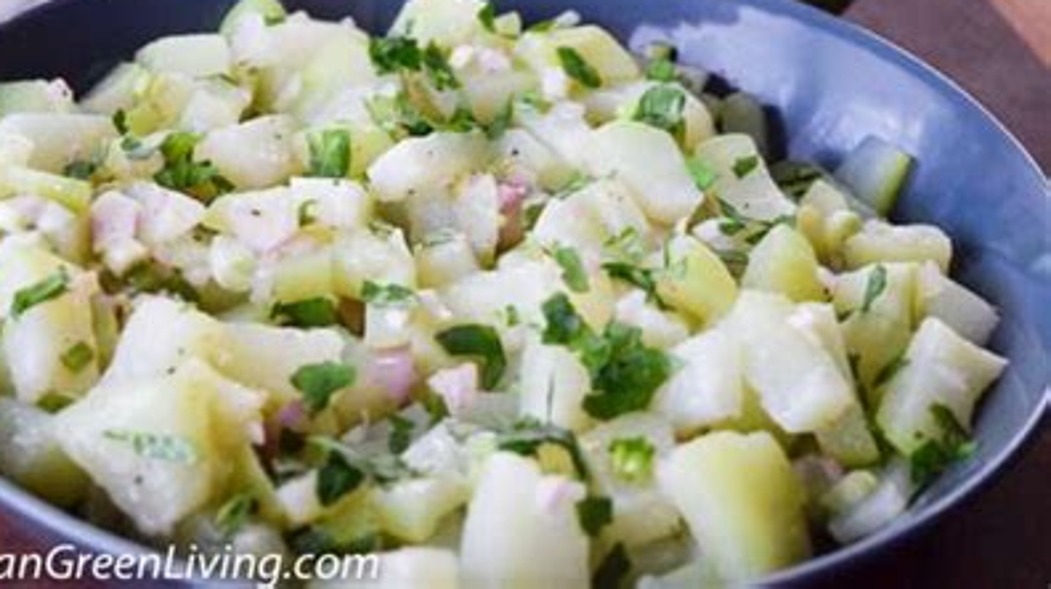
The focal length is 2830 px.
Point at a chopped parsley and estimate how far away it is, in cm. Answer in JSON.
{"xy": [609, 359], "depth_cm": 43.6}
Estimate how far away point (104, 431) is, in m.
0.42
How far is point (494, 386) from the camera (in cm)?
44.7
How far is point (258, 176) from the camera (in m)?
0.49
